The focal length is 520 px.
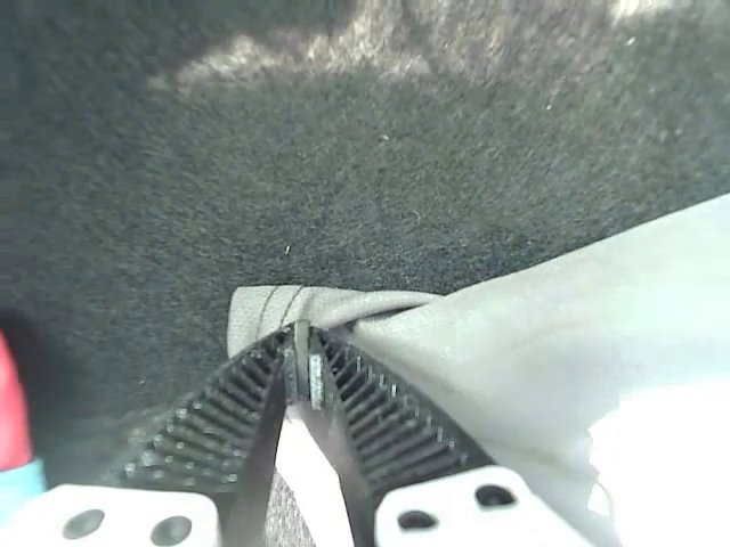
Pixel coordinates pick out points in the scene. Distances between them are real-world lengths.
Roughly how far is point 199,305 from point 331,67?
0.08 m

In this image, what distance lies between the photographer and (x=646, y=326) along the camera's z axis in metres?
0.13

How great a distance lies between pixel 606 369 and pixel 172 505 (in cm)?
11.2

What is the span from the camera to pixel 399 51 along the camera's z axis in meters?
0.13

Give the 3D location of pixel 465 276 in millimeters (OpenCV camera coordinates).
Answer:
(31, 3, 143)

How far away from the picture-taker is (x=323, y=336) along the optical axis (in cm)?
12.6

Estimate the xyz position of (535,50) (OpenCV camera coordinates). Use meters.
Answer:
(0.045, -0.053, 0.128)

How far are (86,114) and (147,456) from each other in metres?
0.10

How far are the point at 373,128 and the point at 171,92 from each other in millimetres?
53

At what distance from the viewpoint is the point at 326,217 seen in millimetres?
142

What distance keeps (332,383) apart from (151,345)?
0.07 metres

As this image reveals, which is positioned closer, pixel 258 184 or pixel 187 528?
pixel 187 528

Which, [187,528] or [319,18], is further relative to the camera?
[319,18]

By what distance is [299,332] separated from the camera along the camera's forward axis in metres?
0.13

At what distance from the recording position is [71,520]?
0.07 m

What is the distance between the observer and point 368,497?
81mm

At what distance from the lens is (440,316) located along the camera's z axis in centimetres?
13.5

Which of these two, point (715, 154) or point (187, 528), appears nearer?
point (187, 528)

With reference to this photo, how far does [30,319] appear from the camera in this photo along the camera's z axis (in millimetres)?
156

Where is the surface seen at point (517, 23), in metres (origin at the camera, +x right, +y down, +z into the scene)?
(0.040, -0.059, 0.126)

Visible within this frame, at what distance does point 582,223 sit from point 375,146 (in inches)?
2.32
